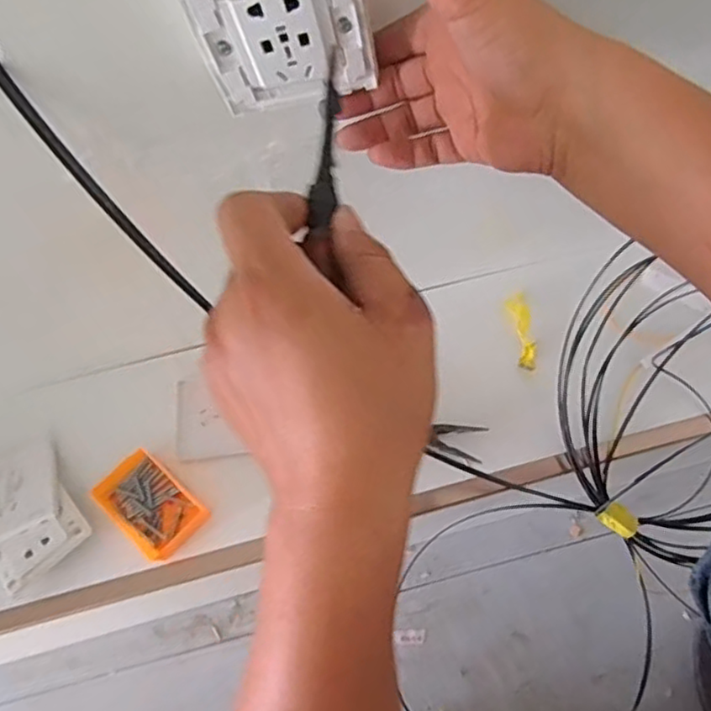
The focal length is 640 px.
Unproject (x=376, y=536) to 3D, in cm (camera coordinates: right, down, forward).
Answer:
(0.9, 6.7, 23.2)

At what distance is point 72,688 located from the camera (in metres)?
0.774

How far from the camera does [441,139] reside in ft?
1.229

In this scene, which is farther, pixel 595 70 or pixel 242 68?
pixel 242 68

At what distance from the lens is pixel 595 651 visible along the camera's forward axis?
67.3cm

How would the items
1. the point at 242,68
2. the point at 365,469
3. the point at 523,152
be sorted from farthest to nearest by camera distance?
the point at 242,68, the point at 523,152, the point at 365,469

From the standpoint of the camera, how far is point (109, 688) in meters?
0.768

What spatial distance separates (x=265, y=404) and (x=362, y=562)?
0.070m

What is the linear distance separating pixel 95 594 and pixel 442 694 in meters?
0.375

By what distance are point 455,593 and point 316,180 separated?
1.892 feet

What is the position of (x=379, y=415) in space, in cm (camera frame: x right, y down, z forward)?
(1.1, 2.3, 23.8)

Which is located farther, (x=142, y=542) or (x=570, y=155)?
(x=142, y=542)

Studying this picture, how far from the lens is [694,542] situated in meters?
0.554

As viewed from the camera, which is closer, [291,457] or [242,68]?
[291,457]

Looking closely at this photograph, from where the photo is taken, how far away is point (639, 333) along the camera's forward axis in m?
0.600

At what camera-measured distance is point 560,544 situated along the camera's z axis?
2.390ft

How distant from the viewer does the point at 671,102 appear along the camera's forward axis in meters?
0.266

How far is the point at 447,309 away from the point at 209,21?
1.222 feet

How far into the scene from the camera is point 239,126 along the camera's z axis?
17.90 inches

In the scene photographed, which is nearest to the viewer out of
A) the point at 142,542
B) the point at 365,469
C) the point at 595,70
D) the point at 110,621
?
the point at 365,469

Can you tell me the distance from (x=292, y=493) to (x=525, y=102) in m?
0.199

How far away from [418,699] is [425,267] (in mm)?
473

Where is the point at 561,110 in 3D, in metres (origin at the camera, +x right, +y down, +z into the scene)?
(0.094, -0.109, 0.283)
